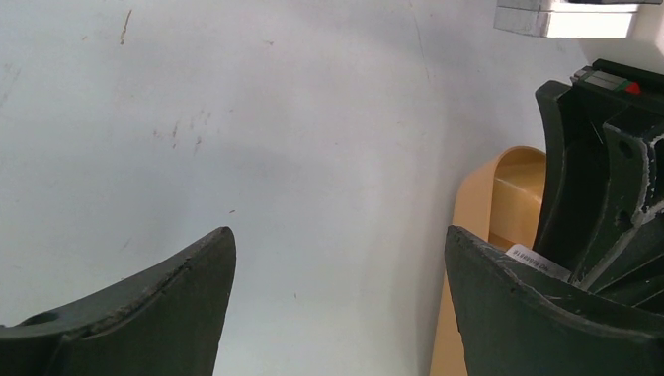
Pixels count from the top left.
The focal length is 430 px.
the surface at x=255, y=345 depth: 211 millimetres.
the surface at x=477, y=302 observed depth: 113 millimetres.
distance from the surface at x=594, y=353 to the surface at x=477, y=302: 53 millimetres.
